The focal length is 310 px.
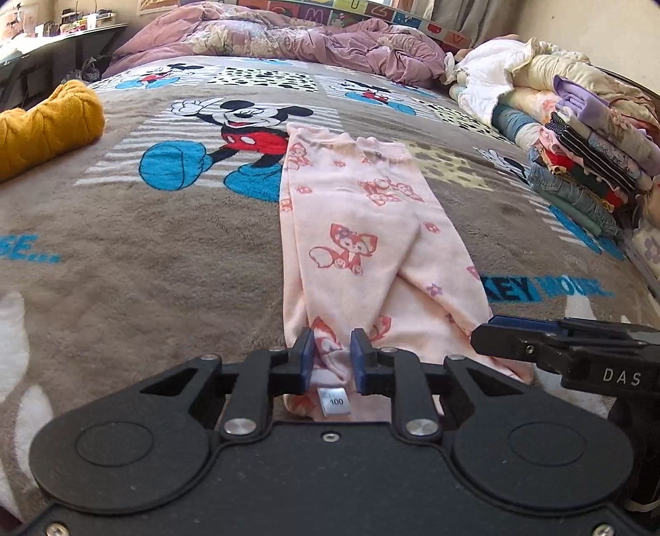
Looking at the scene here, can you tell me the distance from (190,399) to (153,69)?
1.080 meters

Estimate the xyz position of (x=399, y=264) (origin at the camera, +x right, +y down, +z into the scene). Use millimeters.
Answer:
(48, -1, 213)

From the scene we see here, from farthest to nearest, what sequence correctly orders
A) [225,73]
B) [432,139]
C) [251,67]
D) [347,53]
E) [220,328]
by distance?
[347,53] → [251,67] → [225,73] → [432,139] → [220,328]

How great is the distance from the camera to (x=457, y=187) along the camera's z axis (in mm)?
384

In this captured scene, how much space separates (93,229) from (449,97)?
1534 mm

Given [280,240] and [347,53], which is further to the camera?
[347,53]

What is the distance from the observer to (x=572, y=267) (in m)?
0.303

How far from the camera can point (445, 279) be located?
0.705ft

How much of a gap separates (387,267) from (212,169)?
196mm

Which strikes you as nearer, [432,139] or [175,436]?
[175,436]

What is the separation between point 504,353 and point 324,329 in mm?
104

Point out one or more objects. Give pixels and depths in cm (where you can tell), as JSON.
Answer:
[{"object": "yellow knitted garment", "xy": [45, 124]}, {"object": "Mickey Mouse blanket", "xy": [165, 256], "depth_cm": 18.3}, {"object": "crumpled purple duvet", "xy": [289, 41], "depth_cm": 109.4}]

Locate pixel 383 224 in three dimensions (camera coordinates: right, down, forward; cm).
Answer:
(3.9, -3.2, 23.3)

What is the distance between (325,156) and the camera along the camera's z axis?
32.0 cm

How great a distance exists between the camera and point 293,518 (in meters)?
0.035

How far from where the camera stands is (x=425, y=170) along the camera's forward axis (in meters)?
0.397

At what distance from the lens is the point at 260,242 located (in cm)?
21.3

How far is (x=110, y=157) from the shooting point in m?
0.266
